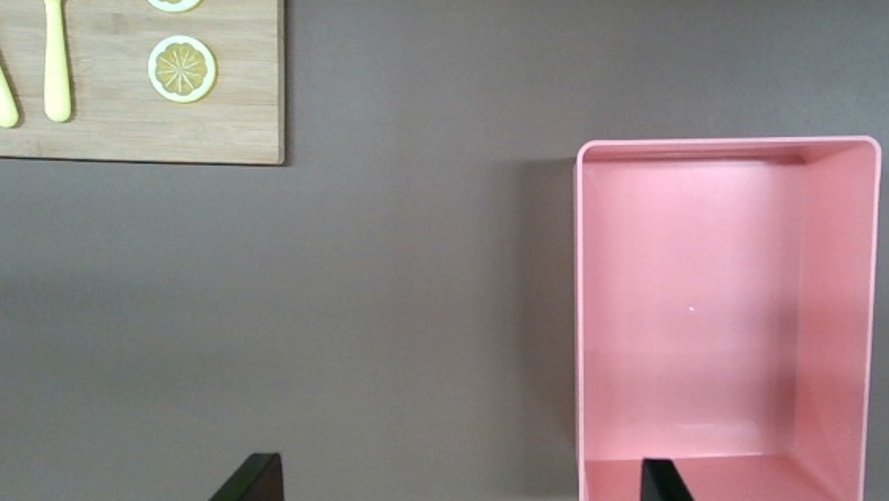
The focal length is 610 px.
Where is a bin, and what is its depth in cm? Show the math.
Pixel: (858, 325)
Endpoints: (576, 332), (870, 332)
Span in pixels = 870 - 576 = 294 px
Physical span ~ 25.1 cm
Depth = focal length * physical span / span in pixels = 610 * 25.1 / 294 = 52.1 cm
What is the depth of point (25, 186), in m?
0.567
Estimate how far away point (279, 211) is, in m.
0.575
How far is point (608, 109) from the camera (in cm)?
57.0
